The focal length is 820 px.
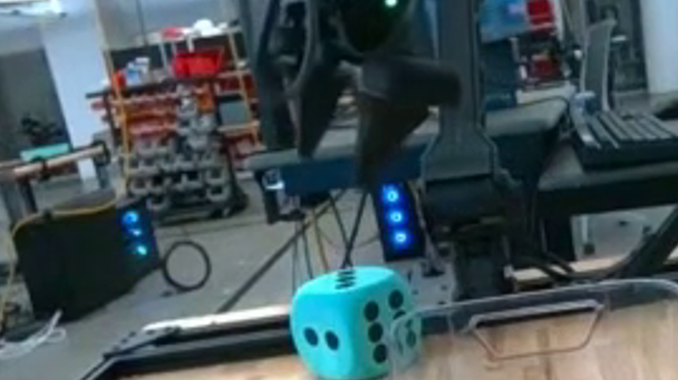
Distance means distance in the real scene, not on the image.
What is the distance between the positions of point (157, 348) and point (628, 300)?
483mm

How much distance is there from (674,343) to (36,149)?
5462 millimetres

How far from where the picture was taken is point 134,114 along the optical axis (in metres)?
5.46

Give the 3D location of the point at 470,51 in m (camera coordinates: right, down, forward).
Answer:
(0.126, -0.130, 0.780)

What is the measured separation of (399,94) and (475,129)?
0.628ft

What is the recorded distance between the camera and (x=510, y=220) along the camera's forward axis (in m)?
0.75

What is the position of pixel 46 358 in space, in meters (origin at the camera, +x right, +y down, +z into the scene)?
(-1.365, 0.816, 4.100)

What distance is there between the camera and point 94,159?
551.9 cm

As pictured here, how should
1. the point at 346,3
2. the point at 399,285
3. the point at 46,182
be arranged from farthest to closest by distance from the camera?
1. the point at 46,182
2. the point at 399,285
3. the point at 346,3

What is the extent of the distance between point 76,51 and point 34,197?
3.294 ft

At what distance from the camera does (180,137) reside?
17.882 feet

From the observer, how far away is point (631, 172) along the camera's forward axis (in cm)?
93.6

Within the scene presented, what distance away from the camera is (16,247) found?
183.00 inches

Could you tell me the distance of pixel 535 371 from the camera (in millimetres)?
620

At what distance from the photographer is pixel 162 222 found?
5.61 m

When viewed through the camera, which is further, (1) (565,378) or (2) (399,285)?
(2) (399,285)

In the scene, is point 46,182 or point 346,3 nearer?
point 346,3

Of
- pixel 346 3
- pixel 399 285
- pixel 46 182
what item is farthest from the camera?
pixel 46 182

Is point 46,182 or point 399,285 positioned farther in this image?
point 46,182

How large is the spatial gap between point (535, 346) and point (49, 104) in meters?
5.51

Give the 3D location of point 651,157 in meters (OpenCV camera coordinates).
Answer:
(0.380, -0.042, 0.958)

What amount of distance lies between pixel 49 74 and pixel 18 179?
957 mm

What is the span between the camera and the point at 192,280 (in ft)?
15.69
